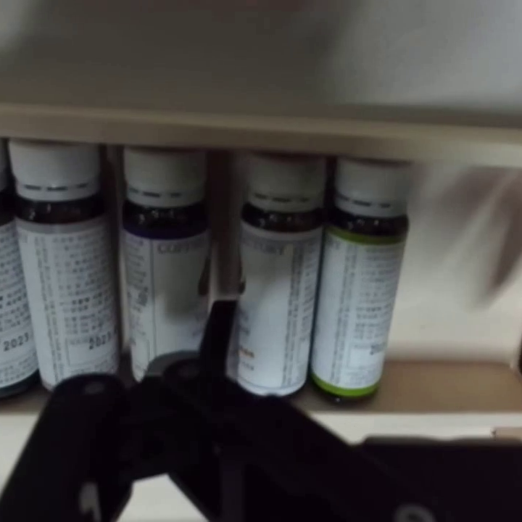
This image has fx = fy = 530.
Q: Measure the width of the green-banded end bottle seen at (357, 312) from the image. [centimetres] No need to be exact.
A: 2 cm
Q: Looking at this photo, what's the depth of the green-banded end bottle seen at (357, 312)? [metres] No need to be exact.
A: 0.16 m
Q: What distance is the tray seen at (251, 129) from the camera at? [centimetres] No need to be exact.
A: 13 cm
